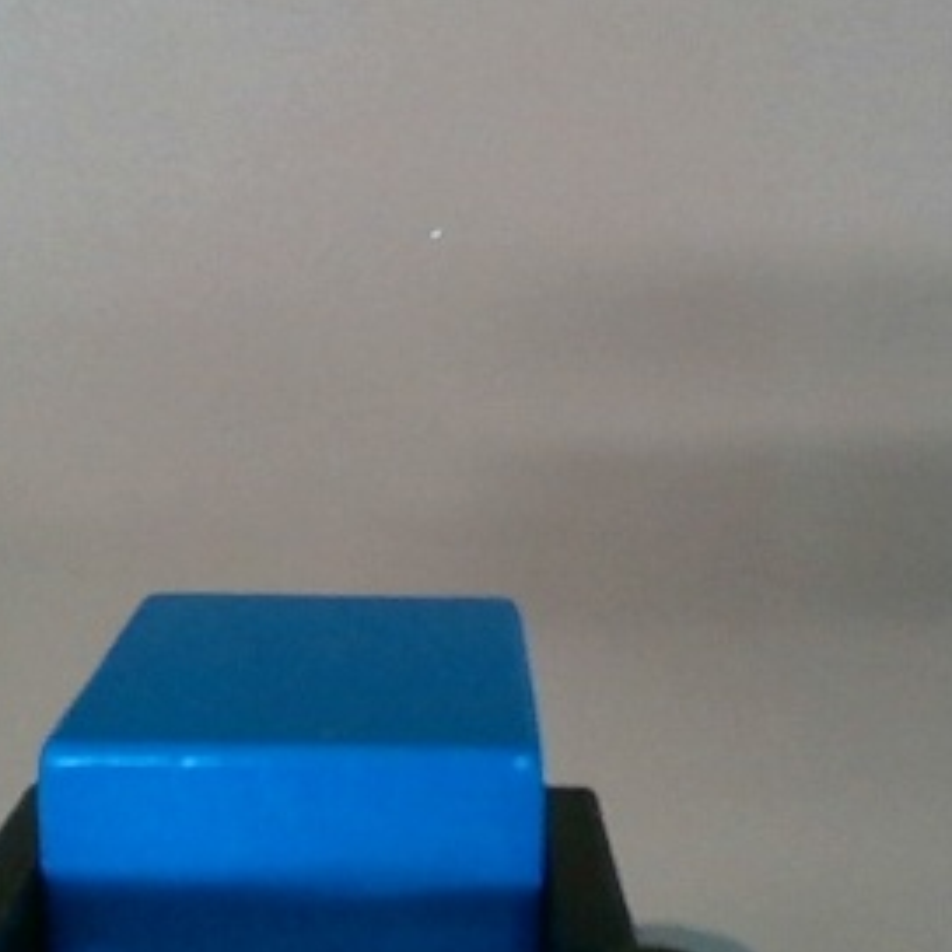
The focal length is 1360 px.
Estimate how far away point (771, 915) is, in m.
0.467
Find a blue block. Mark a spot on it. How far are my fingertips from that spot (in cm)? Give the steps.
Where the fingertips would meet: at (318, 862), depth ≈ 16.4 cm
Blue block: at (295, 792), depth ≈ 13.2 cm
Forward = object depth − fingertip depth = 13.2 − 16.4 = -3.2 cm
Right of the fingertips ≈ 0.0 cm
Down from the fingertips ≈ -1.9 cm
Distance = √(forward² + right² + down²) = √((-3.2)² + 0.0² + (-1.9)²) = 3.7 cm
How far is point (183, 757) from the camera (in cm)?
13.2
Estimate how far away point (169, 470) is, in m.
0.440
